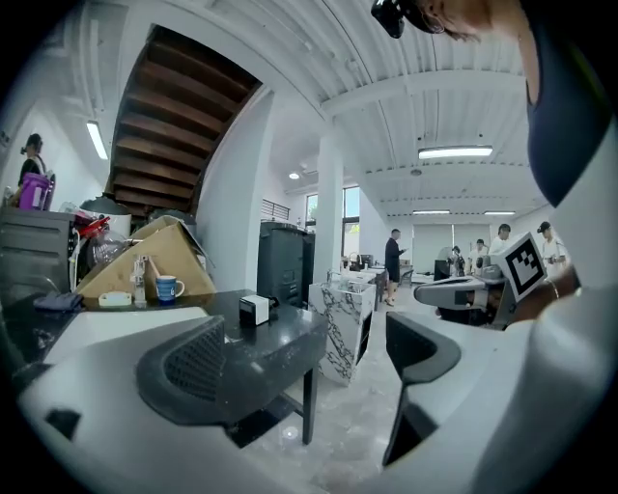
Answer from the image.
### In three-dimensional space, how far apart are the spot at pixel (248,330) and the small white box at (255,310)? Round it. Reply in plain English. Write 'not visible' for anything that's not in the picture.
Straight line: 6 centimeters.

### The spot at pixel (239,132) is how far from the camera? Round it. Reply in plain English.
It's 132 centimeters away.

